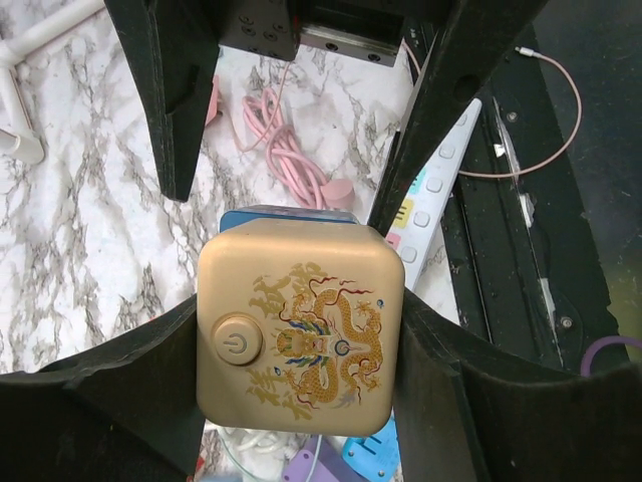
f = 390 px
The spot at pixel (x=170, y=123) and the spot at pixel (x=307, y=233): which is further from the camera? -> The spot at pixel (x=170, y=123).
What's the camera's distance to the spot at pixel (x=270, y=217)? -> 15.1 centimeters.
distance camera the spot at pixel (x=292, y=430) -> 11.0 centimeters.
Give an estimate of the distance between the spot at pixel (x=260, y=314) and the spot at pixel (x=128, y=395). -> 3.8 centimeters.
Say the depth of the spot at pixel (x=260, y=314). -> 10.4 centimeters.
